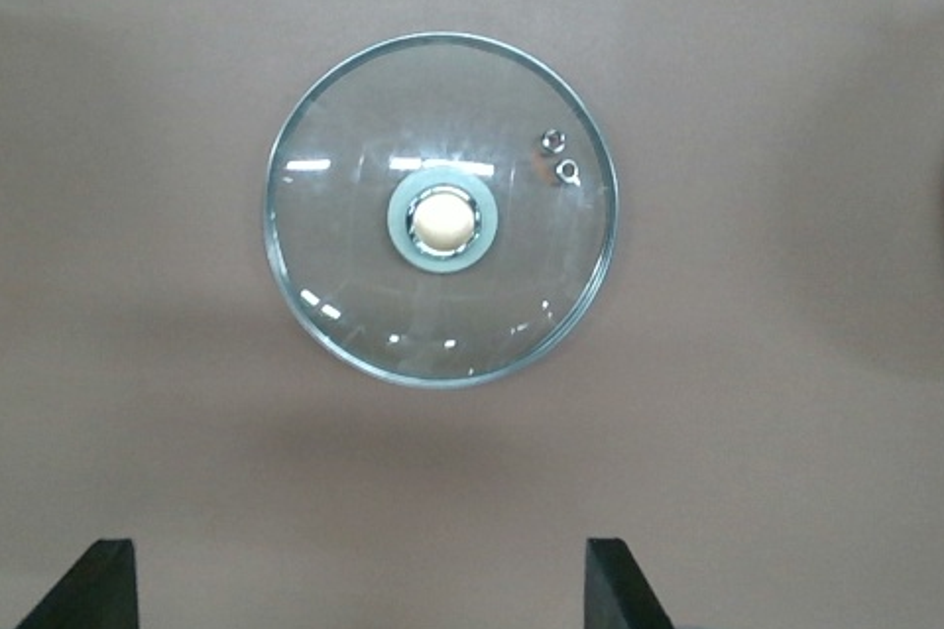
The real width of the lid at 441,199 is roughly 9.4 in.
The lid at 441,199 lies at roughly 20.1 in from the camera.
